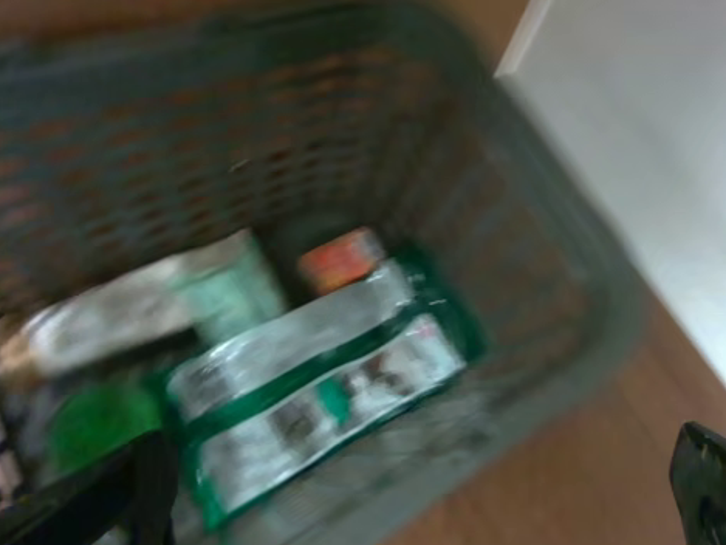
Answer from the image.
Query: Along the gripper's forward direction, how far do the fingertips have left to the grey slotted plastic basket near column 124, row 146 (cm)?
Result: It's 25.5 cm.
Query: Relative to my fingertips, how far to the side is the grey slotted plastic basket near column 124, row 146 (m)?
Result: It comes to 0.196 m to the left.
